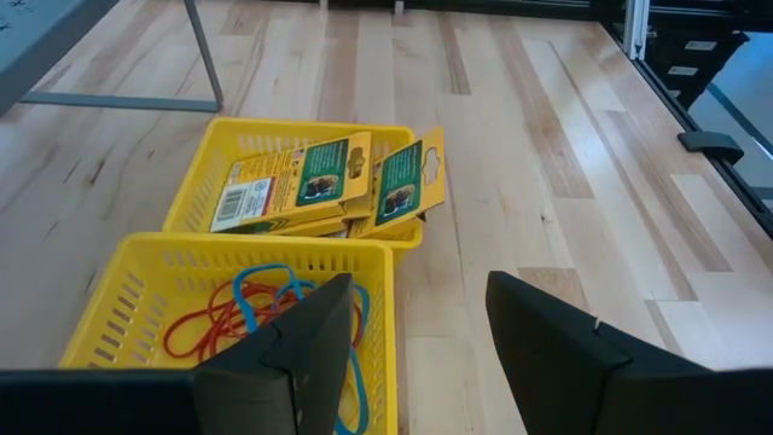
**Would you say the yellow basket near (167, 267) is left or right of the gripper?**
Left.

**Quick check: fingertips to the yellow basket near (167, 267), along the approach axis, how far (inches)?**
4.5 in.

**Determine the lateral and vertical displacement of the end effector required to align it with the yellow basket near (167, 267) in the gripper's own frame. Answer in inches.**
5.7 in to the left / 2.0 in down.

